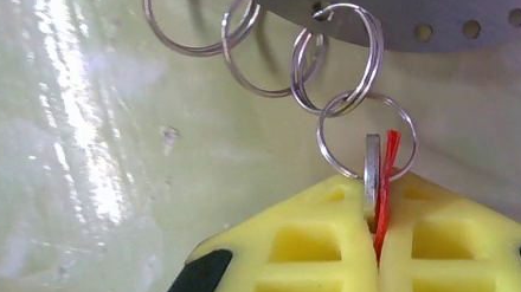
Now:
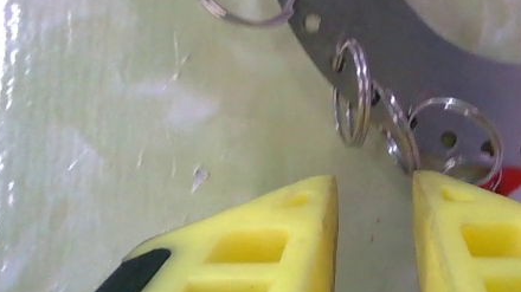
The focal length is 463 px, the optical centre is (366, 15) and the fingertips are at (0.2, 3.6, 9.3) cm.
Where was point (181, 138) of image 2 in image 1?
[138, 105]
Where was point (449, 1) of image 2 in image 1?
out of view
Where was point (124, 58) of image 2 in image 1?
[51, 39]
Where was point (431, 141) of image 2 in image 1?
[404, 40]
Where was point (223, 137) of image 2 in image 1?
[181, 94]
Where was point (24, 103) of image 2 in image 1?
out of view
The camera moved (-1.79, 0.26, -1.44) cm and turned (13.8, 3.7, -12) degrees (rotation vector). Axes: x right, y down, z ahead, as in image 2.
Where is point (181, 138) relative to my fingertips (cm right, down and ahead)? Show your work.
In image 1: (138, 105)
Lens distortion: small
With the camera's turn undone = (138, 105) rotated by (-13.8, -3.7, 12) degrees = (54, 174)
Shift in x = 54 − 181 = -127 px
Pixels from centre = 54 − 366 = -312 px
Depth = (focal length × move right − pixels from centre × move ahead) ÷ shift = (463 × (-1.79) − (-312) × (-1.44)) ÷ (-127) = (-828.77 − 449.28) ÷ (-127) = -1278.05 ÷ (-127) = 10.1 cm
Right of the camera = (x − centre x) × depth ÷ focal length = (181 − 366) × 10.1 ÷ 463 = -4.0 cm
Down from the camera = (y − centre y) × depth ÷ focal length = (138 − 15) × 10.1 ÷ 463 = 2.7 cm
Offset = (right, down, depth) − fingertips = (-4.0, 2.7, 10.1) − (0.2, 3.6, 9.3) = (-4.2, -0.9, 0.8) cm
Between the fingers? maybe
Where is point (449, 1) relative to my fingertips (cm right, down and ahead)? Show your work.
In image 1: out of view, so can't triangulate
Depth ≈ 11.9 cm
Right of the camera = (x − centre x) × depth ÷ focal length = (449 − 366) × 11.9 ÷ 463 = 2.1 cm
Down from the camera = (y − centre y) × depth ÷ focal length = (1 − 15) × 11.9 ÷ 463 = -0.4 cm
Offset = (right, down, depth) − fingertips = (2.1, -0.4, 11.9) − (0.2, 3.6, 9.3) = (1.9, -4.0, 2.6) cm
Between the fingers? no
